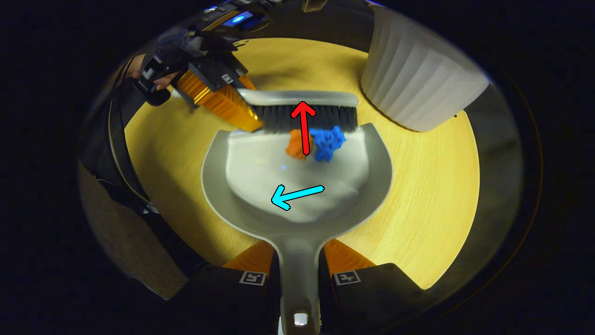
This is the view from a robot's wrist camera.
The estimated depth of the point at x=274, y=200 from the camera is seventeen centimetres.
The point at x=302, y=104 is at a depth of seventeen centimetres.
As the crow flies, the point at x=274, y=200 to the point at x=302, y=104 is fourteen centimetres.
